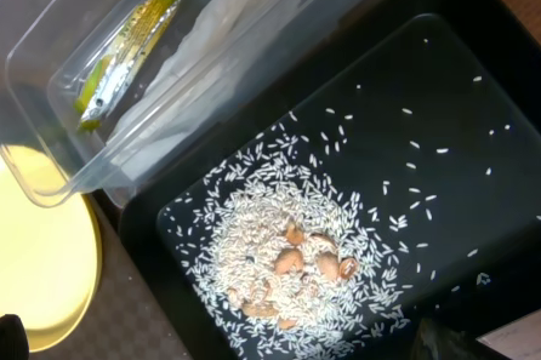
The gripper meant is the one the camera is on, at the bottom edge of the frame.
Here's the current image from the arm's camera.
The separation between the fingertips and the yellow plate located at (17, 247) measures 33 centimetres.
